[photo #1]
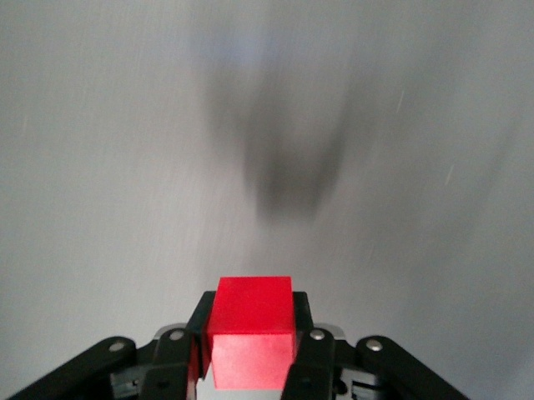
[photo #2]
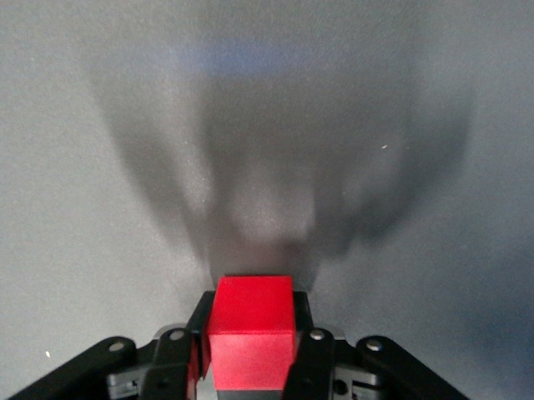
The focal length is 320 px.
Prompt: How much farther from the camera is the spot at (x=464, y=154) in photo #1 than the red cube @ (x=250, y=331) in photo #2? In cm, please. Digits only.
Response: 6.5

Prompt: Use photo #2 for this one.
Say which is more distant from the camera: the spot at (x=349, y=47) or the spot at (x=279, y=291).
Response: spot at (x=279, y=291)

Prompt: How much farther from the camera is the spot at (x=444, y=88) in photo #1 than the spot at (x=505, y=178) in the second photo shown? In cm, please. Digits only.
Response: 3.7

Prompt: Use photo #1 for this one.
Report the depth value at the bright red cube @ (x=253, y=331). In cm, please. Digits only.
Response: 11.9

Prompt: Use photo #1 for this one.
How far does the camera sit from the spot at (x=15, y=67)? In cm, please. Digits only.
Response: 15.6

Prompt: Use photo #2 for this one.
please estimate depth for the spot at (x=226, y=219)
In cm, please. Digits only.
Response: 14.0

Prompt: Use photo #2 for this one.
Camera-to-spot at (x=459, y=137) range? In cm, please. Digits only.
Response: 12.5

